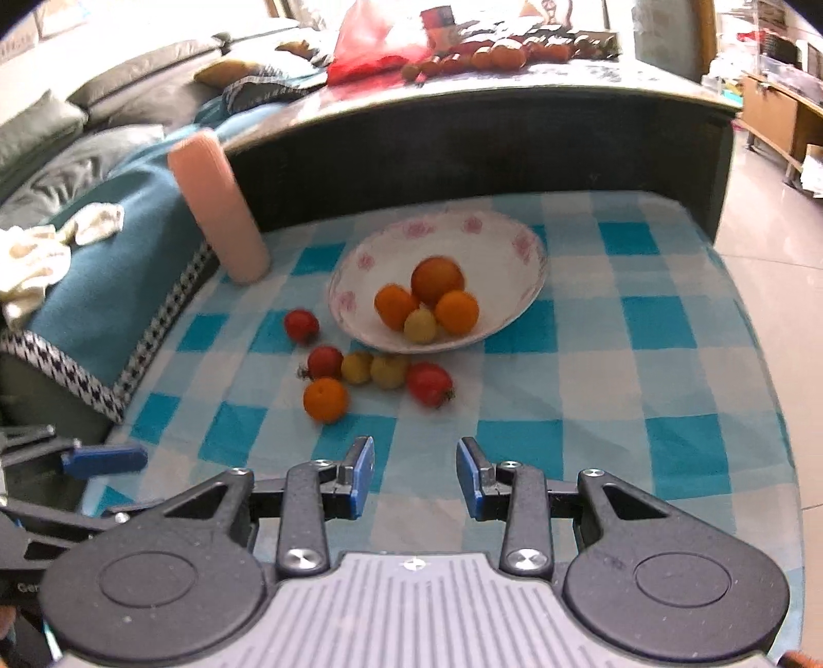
Between the pink cylinder and the red tomato at 430,385, the bigger one in real life is the pink cylinder.
Considering only the image's vertical axis, the way the pink cylinder lies from the small orange at 325,399 is up.
To place the pink cylinder at the red tomato at 430,385, the robot would have to move it horizontally to the right in the image.
The red tomato at 430,385 is the target; the vertical direction the pink cylinder needs to travel in the image is down.
